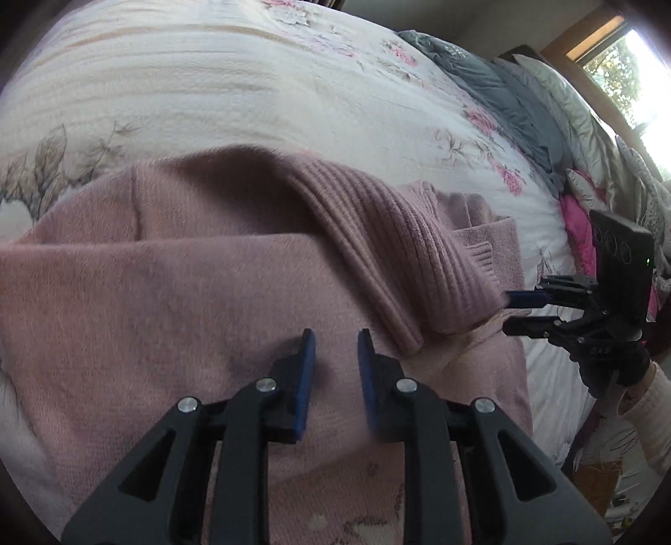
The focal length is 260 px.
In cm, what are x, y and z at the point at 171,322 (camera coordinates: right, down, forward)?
(-7.7, 2.2, 10.0)

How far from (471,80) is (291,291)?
0.997 metres

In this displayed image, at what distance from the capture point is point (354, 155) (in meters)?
0.222

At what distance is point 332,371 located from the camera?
0.405ft

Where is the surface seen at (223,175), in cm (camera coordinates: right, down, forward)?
(-6.5, -5.7, 12.9)

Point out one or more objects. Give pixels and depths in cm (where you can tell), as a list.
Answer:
- bright pink cloth (578, 226)
- floral bedspread (235, 84): 17.2 cm
- window (629, 63)
- pink knit sweater (176, 289): 10.4 cm

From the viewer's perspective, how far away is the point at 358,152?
227 mm

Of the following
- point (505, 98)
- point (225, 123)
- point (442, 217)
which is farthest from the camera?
point (505, 98)

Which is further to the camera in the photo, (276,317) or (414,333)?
(414,333)

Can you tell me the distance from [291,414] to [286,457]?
56mm

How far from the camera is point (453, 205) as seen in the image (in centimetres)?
29.0

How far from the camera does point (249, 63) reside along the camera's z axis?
0.630 ft

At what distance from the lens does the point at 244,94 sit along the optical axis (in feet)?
0.567

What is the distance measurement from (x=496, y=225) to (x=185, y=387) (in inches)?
13.68

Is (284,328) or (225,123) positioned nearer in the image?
(284,328)

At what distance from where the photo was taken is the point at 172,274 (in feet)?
0.341

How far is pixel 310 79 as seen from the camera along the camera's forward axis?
237mm

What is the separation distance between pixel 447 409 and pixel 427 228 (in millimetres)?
104
